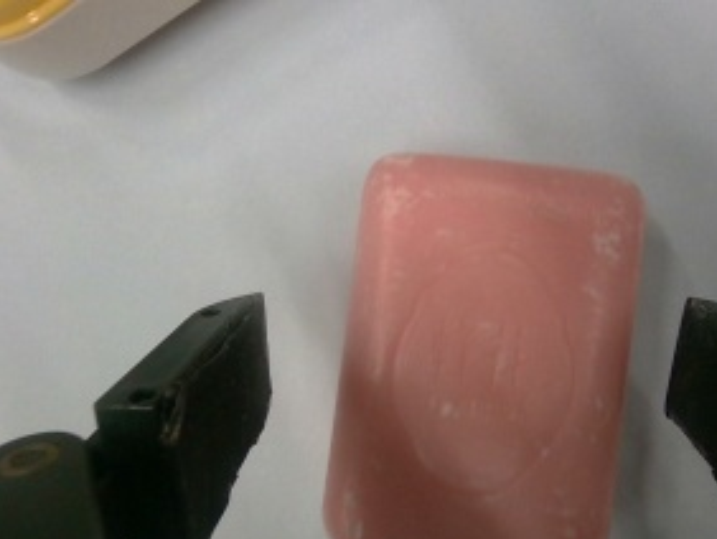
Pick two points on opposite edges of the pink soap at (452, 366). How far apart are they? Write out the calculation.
Physical span ≈ 5.0 cm
Endpoints: (345, 354), (625, 387)
Apparent span = √((625 − 345)² + (387 − 354)²) = 282 px
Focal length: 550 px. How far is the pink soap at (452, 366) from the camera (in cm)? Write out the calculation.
Depth = focal length × physical span / apparent span = 550 × 5.0 / 282 = 9.8 cm
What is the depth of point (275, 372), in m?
0.131
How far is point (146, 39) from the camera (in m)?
0.135
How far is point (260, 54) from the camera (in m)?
0.133
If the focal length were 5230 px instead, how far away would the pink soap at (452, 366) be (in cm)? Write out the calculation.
Depth = focal length × physical span / apparent span = 5230 × 5.0 / 282 = 92.7 cm
